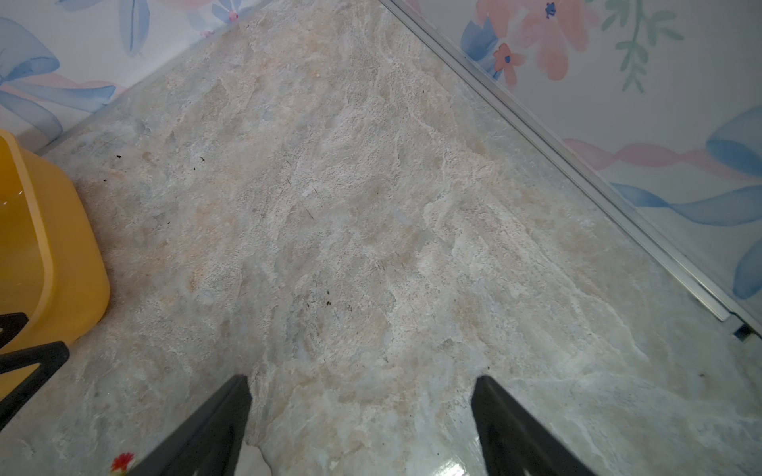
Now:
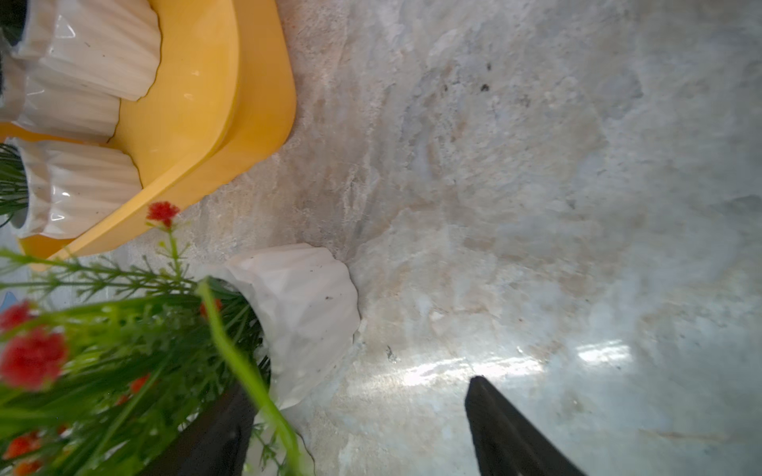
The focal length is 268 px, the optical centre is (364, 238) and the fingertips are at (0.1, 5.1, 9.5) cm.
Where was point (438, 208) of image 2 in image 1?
[318, 380]
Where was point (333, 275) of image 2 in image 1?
[247, 463]
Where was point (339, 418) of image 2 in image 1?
out of view
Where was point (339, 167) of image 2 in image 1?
[244, 367]
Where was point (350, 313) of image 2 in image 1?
out of view
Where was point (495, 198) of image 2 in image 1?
[349, 365]
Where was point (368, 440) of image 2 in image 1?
out of view
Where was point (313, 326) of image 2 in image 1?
out of view
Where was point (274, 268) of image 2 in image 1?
out of view
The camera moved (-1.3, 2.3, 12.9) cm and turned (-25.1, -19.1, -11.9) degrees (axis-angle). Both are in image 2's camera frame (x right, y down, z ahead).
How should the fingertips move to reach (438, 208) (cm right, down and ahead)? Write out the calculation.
Same point in image 1: (318, 380)
Lens distortion: small
Corrected for the turn = (318, 380) rotated by (25.1, 19.1, 11.9) degrees = (396, 248)
Shift in x = 396 - 438 = -42 px
Pixels from centre = 396 - 364 = 32 px
Depth = (focal length × move right - pixels from centre × move ahead) / shift = (268 × (-1.3) - 32 × 12.9) / (-42) = (-348.4 - 412.8) / (-42) = -761.2 / (-42) = 18.1 cm
Right of the camera = (x - centre x) × depth / focal length = (438 - 364) × 18.1 / 268 = 5.0 cm
Down from the camera = (y - centre y) × depth / focal length = (208 - 238) × 18.1 / 268 = -2.0 cm
Offset = (right, down, depth) - fingertips = (5.0, -2.0, 18.1) - (0.1, 5.1, 9.5) = (4.9, -7.1, 8.6) cm
Between the fingers? no
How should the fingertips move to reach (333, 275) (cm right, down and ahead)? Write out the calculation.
Same point in image 1: (247, 463)
Lens distortion: small, but non-square pixels can throw off triangulation
Depth by eye ≈ 18.6 cm
Right of the camera ≈ -2.2 cm
Down from the camera ≈ 2.4 cm
Offset = (right, down, depth) - fingertips = (-2.2, 2.4, 18.6) - (0.1, 5.1, 9.5) = (-2.3, -2.7, 9.1) cm
Between the fingers? no
